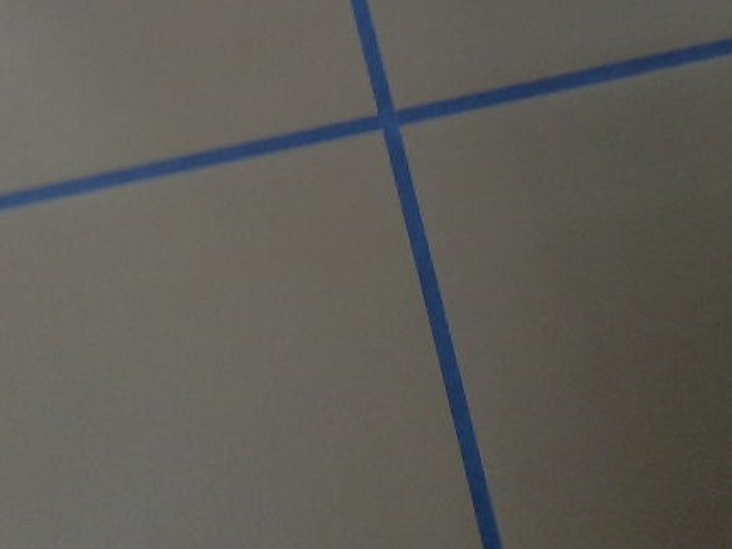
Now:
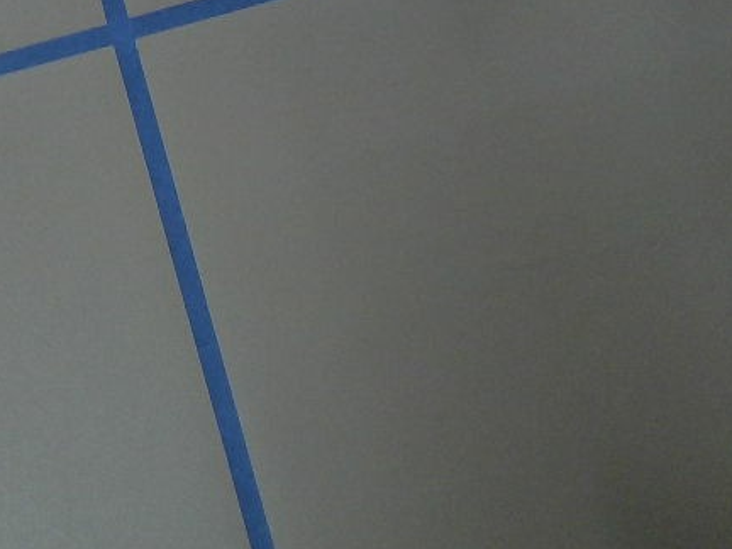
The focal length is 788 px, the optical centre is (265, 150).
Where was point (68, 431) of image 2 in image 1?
[329, 434]
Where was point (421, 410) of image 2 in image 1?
[622, 443]
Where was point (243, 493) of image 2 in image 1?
[470, 501]
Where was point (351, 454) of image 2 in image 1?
[562, 476]
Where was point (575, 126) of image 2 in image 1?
out of view
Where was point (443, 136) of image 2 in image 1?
[644, 217]
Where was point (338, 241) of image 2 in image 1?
[555, 296]
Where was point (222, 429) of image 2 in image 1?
[455, 444]
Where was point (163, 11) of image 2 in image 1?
[421, 106]
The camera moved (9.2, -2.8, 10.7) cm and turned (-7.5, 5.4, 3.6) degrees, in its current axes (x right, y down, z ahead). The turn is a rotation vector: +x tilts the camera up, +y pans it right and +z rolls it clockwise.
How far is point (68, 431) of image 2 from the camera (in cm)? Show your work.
Same point in image 1: (329, 434)
Lens distortion: small
Without the rotation = (329, 434) rotated by (7.5, -5.4, -3.6) degrees = (267, 319)
Parallax in x = 267 - 68 = 199 px
Pixels from centre = 267 - 265 = 2 px
Depth = (focal length × move right - pixels from centre × move ahead) / parallax = (788 × 9.2 - 2 × 10.7) / 199 = (7249.6 - 21.4) / 199 = 7228.2 / 199 = 36.3 cm
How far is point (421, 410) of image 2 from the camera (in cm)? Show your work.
Same point in image 1: (622, 443)
Lens distortion: small
Without the rotation = (622, 443) rotated by (7.5, -5.4, -3.6) degrees = (538, 303)
Parallax in x = 538 - 421 = 117 px
Pixels from centre = 538 - 265 = 273 px
Depth = (focal length × move right - pixels from centre × move ahead) / parallax = (788 × 9.2 - 273 × 10.7) / 117 = (7249.6 - 2921.1) / 117 = 4328.5 / 117 = 37.0 cm
